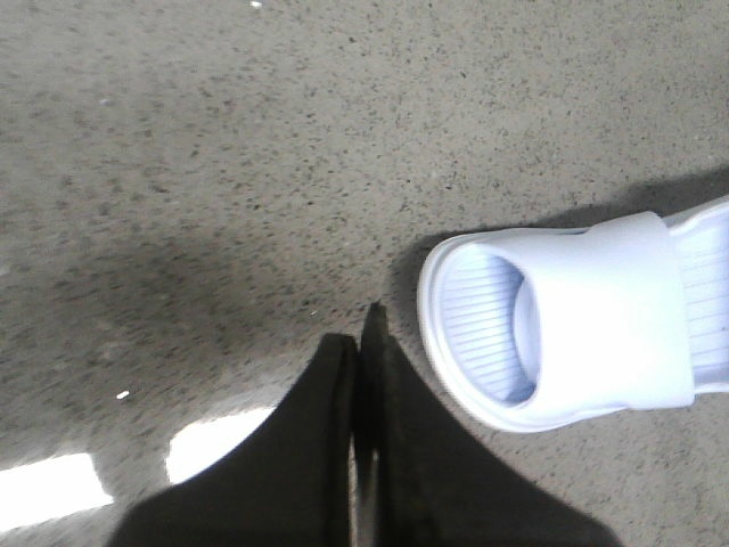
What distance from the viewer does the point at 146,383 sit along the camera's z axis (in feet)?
0.77

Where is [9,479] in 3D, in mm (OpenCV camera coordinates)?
(-136, 88, 215)

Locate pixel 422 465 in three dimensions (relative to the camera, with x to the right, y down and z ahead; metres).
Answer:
(0.007, 0.027, 0.070)

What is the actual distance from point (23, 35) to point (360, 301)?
186 mm

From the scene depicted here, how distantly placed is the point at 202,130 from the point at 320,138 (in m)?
0.06

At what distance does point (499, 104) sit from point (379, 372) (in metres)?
0.25

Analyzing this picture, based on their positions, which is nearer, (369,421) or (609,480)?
(369,421)

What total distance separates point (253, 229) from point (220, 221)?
15 mm

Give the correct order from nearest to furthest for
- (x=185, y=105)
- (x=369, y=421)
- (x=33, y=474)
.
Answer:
(x=369, y=421), (x=33, y=474), (x=185, y=105)

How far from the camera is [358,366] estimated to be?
113 mm

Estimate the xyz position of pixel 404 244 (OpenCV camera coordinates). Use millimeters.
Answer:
(20, -2, 283)

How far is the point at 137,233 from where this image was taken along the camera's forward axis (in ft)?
0.79

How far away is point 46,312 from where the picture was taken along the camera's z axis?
0.23 metres

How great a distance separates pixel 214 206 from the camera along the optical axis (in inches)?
10.00

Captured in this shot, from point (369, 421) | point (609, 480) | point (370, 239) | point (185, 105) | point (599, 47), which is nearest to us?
point (369, 421)

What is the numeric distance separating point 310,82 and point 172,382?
154mm

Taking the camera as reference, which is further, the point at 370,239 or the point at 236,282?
the point at 370,239

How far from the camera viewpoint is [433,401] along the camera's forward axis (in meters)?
0.09

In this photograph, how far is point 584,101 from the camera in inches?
13.16

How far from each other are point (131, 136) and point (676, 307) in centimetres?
25.7

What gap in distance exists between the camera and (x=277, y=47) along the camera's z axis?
274mm

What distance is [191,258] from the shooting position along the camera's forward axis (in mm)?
248

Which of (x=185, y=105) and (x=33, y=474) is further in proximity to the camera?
(x=185, y=105)
